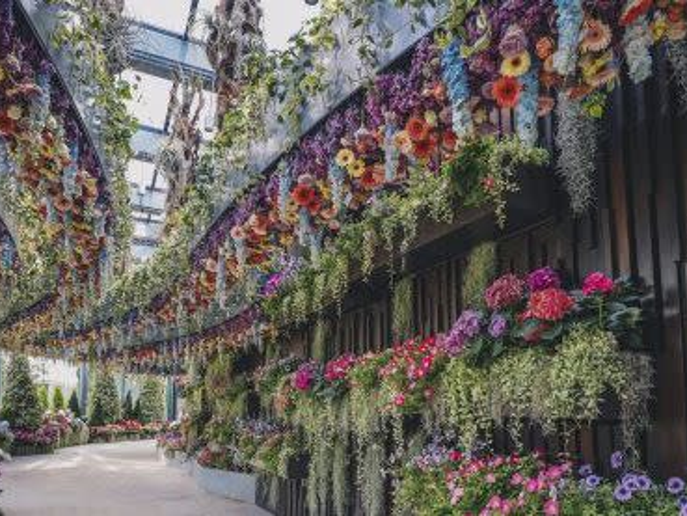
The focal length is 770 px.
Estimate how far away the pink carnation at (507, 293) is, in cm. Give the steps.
Opposite edges: (484, 292), (525, 292)
Real size ≈ 17.9 cm
Size in pixels = 525 − 484 = 41 px
Distance from the camera = focal length × real size / size in pixels = 770 × 17.9 / 41 = 336.2 cm
